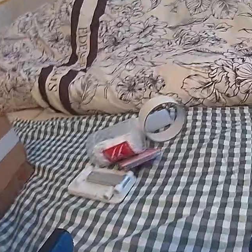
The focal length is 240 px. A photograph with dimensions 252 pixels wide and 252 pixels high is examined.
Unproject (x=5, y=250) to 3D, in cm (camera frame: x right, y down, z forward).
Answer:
(-19.7, 18.2, 31.0)

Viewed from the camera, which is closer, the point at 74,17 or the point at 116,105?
the point at 116,105

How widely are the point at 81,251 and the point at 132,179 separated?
0.133 metres

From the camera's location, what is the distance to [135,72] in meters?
0.572

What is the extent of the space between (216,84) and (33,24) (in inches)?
32.97

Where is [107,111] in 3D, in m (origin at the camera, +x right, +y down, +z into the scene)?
(-0.045, -0.035, 0.580)

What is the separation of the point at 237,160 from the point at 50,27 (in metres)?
0.872

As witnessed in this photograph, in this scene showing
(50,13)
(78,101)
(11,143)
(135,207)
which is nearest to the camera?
(135,207)

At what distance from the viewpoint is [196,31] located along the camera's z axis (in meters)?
0.620

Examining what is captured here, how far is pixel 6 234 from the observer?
34.1 centimetres

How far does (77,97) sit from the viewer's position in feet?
1.997

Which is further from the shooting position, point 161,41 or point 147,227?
point 161,41

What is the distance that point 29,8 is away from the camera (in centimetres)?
147.6

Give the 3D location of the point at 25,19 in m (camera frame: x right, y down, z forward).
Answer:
(-0.466, -0.496, 0.966)

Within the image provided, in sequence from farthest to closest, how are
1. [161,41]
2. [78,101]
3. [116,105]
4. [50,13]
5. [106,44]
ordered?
[50,13] → [106,44] → [161,41] → [78,101] → [116,105]

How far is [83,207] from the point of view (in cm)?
34.4

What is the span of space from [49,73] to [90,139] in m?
0.349

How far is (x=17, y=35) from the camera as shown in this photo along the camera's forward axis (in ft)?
3.068

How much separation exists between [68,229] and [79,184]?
82 millimetres

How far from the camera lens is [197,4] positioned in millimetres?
680

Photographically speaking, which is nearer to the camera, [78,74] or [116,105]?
[116,105]

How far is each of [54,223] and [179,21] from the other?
65.2cm

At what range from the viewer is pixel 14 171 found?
0.424m
